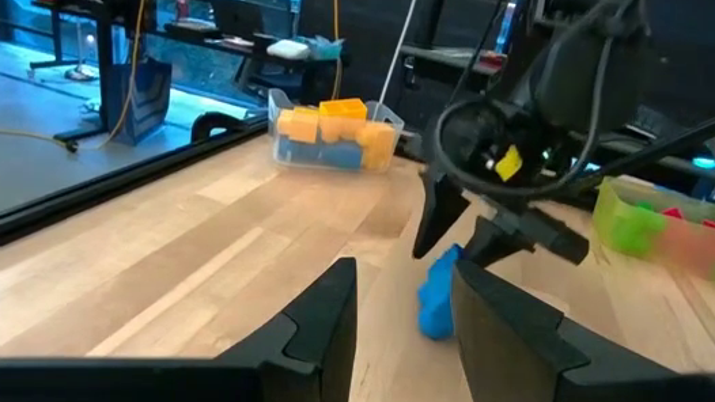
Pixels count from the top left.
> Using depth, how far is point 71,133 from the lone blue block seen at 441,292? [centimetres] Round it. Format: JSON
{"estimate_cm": 296}
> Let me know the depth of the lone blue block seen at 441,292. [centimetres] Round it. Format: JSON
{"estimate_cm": 36}
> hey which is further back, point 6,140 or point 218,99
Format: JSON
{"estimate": "point 218,99"}
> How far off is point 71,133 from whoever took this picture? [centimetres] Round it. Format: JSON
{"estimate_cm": 265}
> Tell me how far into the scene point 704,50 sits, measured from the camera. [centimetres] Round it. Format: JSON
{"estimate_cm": 262}
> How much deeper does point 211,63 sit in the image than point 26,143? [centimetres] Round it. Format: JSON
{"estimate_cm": 95}
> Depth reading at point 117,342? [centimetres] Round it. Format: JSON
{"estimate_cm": 30}
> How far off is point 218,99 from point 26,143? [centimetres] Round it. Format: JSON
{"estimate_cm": 138}
